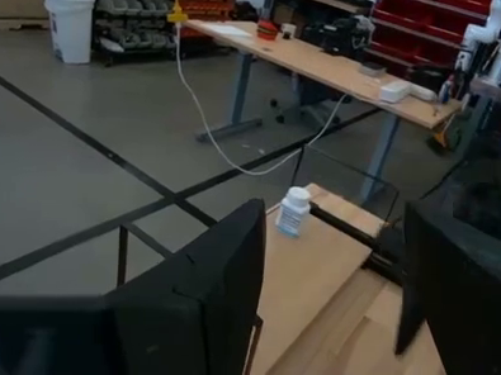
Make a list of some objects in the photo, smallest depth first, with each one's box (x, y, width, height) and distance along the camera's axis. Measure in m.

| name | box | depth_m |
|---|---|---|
| wooden workbench | [251, 185, 192, 190] | 0.661 |
| white pill bottle | [275, 188, 36, 50] | 0.721 |
| wooden workbench | [185, 20, 275, 109] | 2.558 |
| red storage bin | [425, 9, 58, 35] | 4.690 |
| red storage bin | [415, 42, 44, 24] | 4.852 |
| red storage bin | [372, 25, 49, 37] | 4.959 |

